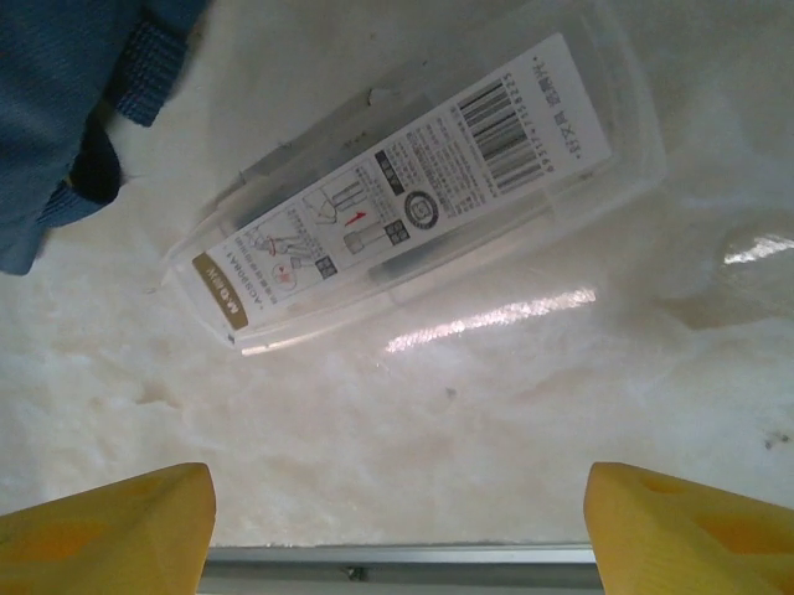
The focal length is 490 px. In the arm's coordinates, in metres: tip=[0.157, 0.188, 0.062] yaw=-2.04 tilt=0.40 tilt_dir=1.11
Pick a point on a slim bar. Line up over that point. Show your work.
Slim bar: pixel (397, 555)
Spot straight below the gripper: (472, 350)
Error right in the picture ≈ -0.023 m
Error up in the picture ≈ -0.097 m
Picture right, in the arm's axes = (cos(yaw), sin(yaw)) = (cos(-2.04), sin(-2.04)) = (-0.452, -0.892)
Picture up, in the arm's axes = (-sin(yaw), cos(yaw)) = (0.892, -0.452)
Move = error right · picture right + error up · picture up = -0.023 · (-0.452, -0.892) + (-0.097) · (0.892, -0.452) = (-0.076, 0.064) m
New position = tip + move = (0.157, 0.188) + (-0.076, 0.064) = (0.081, 0.252) m
Distance to move = √((-0.076)² + 0.064²) = 0.099 m
Lined up already (within 0.02 m)? 0.099 ≥ 0.02, so no
